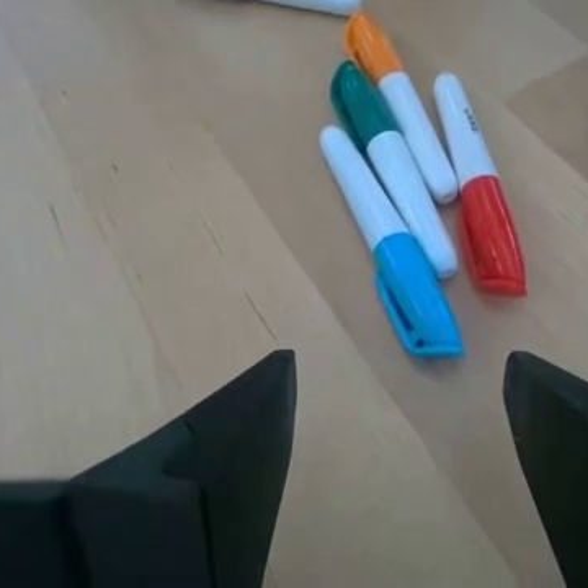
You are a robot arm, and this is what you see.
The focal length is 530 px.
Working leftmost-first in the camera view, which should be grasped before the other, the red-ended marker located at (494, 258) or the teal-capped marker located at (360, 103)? the teal-capped marker
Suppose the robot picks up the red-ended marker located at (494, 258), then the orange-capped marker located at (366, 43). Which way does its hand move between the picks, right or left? left
